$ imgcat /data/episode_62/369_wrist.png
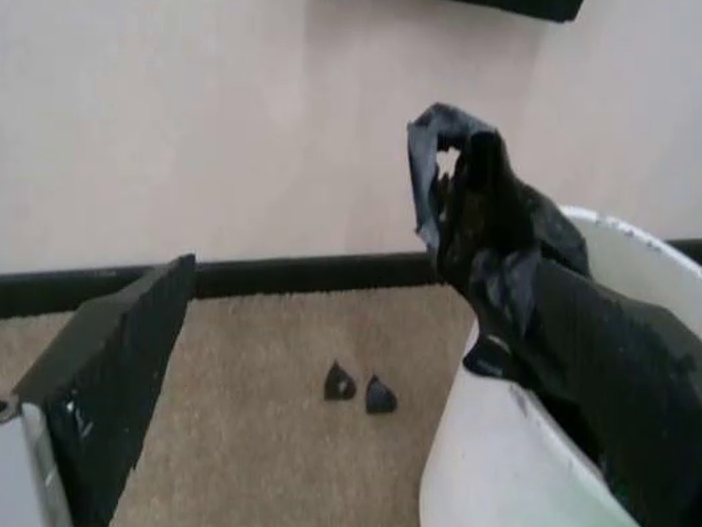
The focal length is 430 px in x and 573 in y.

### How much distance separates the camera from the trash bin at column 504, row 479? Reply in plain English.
The z-distance from the camera to the trash bin at column 504, row 479 is 33.6 cm.

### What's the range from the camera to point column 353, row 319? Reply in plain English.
The range from the camera to point column 353, row 319 is 67.8 cm.

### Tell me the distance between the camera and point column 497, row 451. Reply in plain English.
From the look of it, point column 497, row 451 is 33.7 cm from the camera.

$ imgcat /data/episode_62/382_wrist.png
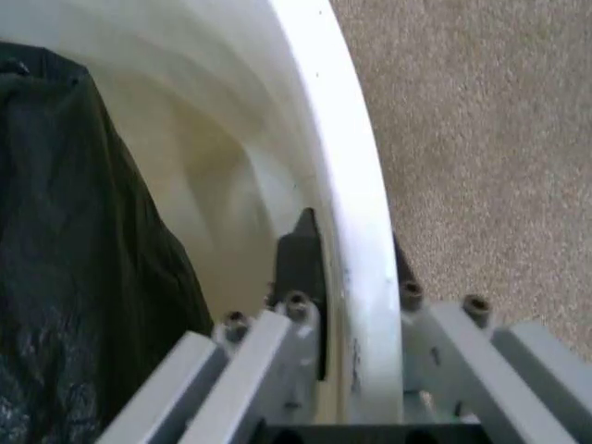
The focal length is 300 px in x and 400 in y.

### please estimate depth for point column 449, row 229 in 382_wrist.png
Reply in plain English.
The camera depth at point column 449, row 229 in 382_wrist.png is 30.6 cm.

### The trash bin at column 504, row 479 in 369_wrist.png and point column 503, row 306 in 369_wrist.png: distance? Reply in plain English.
The distance separating the trash bin at column 504, row 479 in 369_wrist.png and point column 503, row 306 in 369_wrist.png is roughly 11.1 cm.

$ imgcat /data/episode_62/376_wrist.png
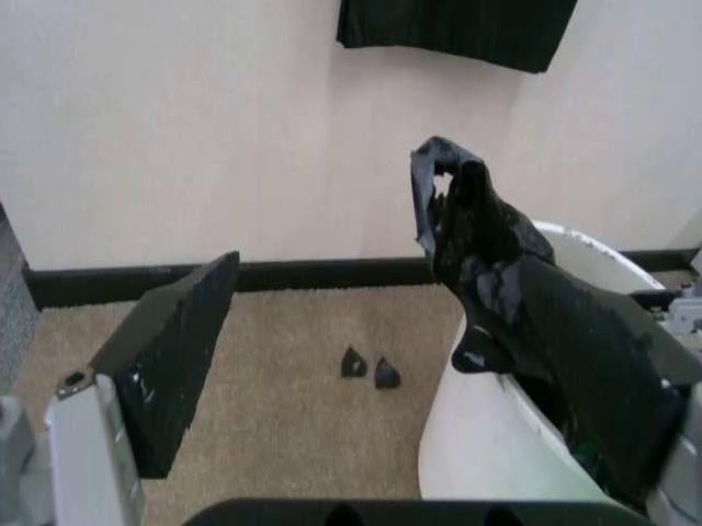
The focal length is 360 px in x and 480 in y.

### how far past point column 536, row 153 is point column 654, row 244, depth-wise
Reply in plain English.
The front-to-back separation from point column 536, row 153 back to point column 654, row 244 is 23.4 cm.

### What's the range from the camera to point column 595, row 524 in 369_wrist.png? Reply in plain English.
Point column 595, row 524 in 369_wrist.png lies at roughly 28.1 cm from the camera.

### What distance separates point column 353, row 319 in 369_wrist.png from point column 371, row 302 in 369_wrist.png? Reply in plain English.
The actual distance between point column 353, row 319 in 369_wrist.png and point column 371, row 302 in 369_wrist.png is close to 4.5 cm.

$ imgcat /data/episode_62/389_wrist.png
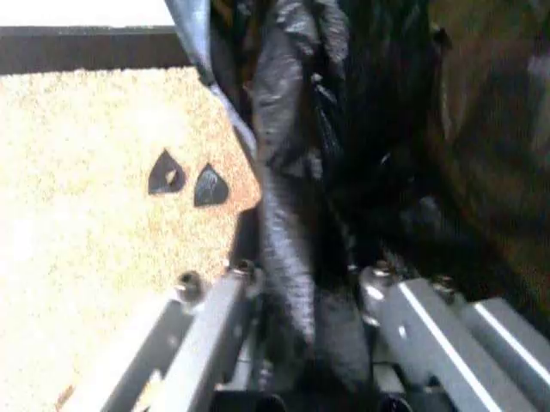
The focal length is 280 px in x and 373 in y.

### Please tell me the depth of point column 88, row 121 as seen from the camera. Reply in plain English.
The estimated depth of point column 88, row 121 from the camera is 36.3 cm.

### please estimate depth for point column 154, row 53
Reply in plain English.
The camera sees point column 154, row 53 at a depth of 39.6 cm.

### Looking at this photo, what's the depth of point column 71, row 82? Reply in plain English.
Point column 71, row 82 sits 37.2 cm from the camera.

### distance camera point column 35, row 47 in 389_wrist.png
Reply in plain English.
Point column 35, row 47 in 389_wrist.png is at a depth of 34.3 cm.

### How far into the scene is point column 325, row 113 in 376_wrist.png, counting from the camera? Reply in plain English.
The camera depth at point column 325, row 113 in 376_wrist.png is 51.7 cm.

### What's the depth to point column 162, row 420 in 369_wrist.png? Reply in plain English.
Looking through the camera, point column 162, row 420 in 369_wrist.png is about 51.4 cm away.

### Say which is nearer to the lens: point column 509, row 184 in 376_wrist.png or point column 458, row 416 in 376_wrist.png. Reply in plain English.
Between point column 458, row 416 in 376_wrist.png and point column 509, row 184 in 376_wrist.png, the nearer to the camera turns out to be point column 458, row 416 in 376_wrist.png.

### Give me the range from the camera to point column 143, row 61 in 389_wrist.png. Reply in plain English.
The depth of point column 143, row 61 in 389_wrist.png is 39.8 cm.

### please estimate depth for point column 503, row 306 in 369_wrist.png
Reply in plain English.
Point column 503, row 306 in 369_wrist.png has a depth from the camera of 30.1 cm.

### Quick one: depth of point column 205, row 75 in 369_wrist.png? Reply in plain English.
From the lens, point column 205, row 75 in 369_wrist.png is about 47.7 cm away.

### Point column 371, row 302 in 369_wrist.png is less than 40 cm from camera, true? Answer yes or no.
No.

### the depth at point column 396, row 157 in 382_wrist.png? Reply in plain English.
The estimated depth of point column 396, row 157 in 382_wrist.png from the camera is 31.6 cm.

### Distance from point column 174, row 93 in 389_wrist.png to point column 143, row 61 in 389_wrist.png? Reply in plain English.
The distance from point column 143, row 61 in 389_wrist.png to point column 174, row 93 in 389_wrist.png is 5.6 cm.

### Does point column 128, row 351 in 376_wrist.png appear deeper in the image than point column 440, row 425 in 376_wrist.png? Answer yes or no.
No.

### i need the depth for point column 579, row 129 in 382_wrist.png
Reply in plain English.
From the look of it, point column 579, row 129 in 382_wrist.png is 29.0 cm from the camera.

